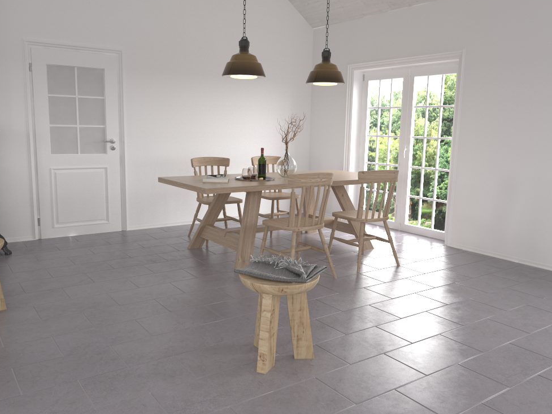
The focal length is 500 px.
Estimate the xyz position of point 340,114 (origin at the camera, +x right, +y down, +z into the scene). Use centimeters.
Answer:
(87, -125, 678)

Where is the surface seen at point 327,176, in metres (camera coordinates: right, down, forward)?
(0.41, -0.25, 4.05)

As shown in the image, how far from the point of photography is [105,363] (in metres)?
2.64

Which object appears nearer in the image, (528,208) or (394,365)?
(394,365)

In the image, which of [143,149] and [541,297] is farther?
[143,149]

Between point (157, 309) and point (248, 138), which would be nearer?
point (157, 309)

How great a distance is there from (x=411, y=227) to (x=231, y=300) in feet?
10.7

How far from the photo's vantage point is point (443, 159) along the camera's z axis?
575 cm

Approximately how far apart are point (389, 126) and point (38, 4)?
13.7ft

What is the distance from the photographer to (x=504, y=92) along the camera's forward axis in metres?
4.89

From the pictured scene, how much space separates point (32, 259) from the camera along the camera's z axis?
4.60 metres

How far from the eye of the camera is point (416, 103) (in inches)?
236

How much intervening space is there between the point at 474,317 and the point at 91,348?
8.12 ft

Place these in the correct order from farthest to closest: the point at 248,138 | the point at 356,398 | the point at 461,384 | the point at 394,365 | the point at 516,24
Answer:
the point at 248,138, the point at 516,24, the point at 394,365, the point at 461,384, the point at 356,398

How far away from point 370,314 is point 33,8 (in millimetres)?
4453

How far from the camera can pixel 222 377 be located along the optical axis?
252cm

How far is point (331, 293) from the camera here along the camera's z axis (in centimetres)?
384

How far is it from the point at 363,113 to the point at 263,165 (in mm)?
2412

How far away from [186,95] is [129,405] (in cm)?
453

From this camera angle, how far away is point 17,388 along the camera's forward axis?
2.37 m

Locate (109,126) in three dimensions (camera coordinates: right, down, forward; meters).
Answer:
(-1.88, -0.91, 5.67)

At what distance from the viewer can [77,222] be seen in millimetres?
5618

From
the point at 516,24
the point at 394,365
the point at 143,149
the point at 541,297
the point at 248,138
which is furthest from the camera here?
the point at 248,138
